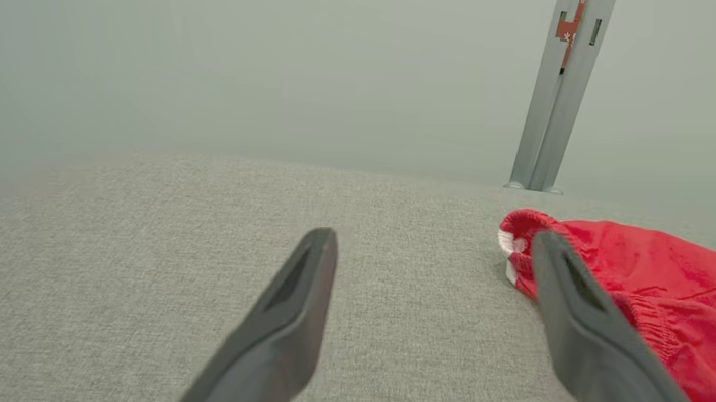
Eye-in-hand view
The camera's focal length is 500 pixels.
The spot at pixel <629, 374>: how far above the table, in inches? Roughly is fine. 6
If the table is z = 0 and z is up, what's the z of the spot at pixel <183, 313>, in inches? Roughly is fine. 0
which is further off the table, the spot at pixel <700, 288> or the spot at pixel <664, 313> spot at pixel <664, 313>
